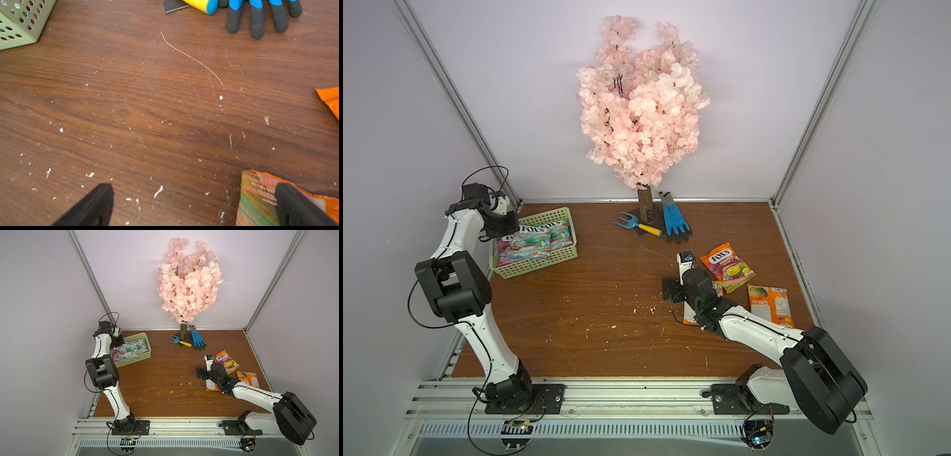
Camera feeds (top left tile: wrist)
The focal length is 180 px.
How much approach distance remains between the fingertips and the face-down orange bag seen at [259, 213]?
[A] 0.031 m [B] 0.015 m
A
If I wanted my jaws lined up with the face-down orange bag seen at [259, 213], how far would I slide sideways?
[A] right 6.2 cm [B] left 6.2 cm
A
